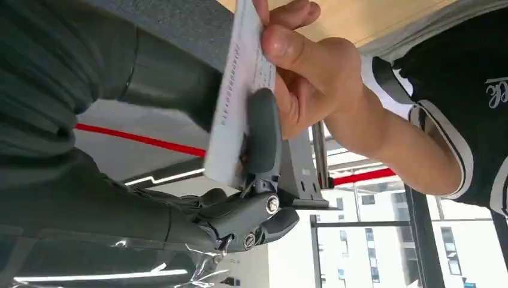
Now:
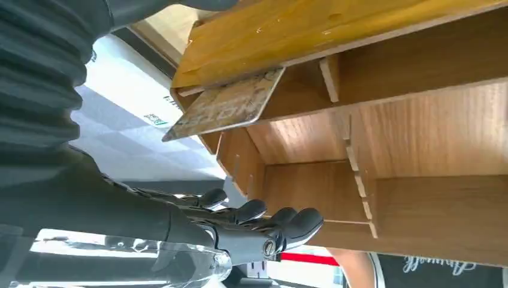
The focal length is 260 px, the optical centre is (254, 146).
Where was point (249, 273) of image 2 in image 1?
[301, 195]
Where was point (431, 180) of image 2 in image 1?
out of view
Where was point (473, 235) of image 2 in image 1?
out of view
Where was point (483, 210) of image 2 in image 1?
out of view
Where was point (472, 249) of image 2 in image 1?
out of view
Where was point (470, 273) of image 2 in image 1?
out of view
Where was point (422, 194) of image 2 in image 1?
out of view
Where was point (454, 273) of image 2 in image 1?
out of view
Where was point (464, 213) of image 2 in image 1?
out of view
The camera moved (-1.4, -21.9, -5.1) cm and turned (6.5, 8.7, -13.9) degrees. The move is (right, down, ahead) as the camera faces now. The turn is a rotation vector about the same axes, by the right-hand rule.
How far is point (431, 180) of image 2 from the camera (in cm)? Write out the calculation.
In image 1: out of view, so can't triangulate
Estimated depth ≈ 20.4 cm
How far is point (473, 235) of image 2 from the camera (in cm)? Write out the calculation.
In image 1: out of view, so can't triangulate
Estimated depth ≈ 17.6 cm
